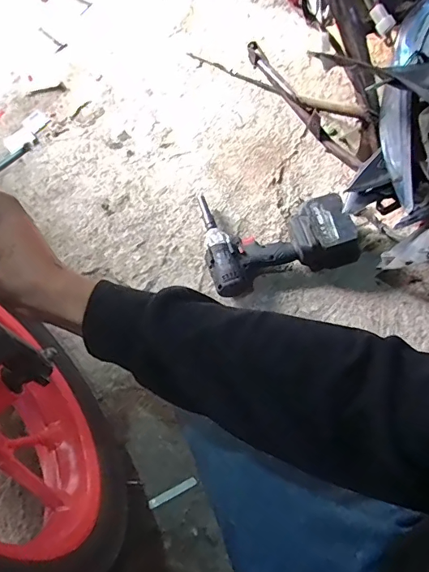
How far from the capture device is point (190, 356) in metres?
0.313

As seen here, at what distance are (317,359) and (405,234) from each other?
2.086 feet

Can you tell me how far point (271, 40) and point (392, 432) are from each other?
1018 millimetres

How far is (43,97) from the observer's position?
3.450ft

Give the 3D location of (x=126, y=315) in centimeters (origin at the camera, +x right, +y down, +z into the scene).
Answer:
(-6.3, 2.1, 32.9)

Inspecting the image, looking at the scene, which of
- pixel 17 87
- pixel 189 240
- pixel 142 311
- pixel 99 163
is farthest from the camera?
pixel 17 87

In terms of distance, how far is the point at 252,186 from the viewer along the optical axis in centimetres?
91.0

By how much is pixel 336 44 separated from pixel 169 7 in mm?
607

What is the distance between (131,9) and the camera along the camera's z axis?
113.6 cm

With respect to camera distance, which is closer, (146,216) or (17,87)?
(146,216)

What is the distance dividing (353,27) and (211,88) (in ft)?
1.388

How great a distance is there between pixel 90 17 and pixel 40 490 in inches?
43.34

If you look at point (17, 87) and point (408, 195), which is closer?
point (408, 195)

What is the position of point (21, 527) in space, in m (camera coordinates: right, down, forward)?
(-0.299, 0.375, 0.731)

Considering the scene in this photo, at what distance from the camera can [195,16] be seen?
3.569 ft

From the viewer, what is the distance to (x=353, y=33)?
0.657 m

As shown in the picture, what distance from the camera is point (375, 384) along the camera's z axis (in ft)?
0.935

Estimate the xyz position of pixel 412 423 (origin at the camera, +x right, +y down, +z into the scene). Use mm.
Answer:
(120, 82, 268)

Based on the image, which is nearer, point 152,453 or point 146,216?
point 152,453

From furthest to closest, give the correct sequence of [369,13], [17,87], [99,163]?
[17,87] > [99,163] > [369,13]

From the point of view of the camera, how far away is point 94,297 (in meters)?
0.340

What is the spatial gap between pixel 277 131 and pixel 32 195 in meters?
0.530

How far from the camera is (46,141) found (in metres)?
1.011
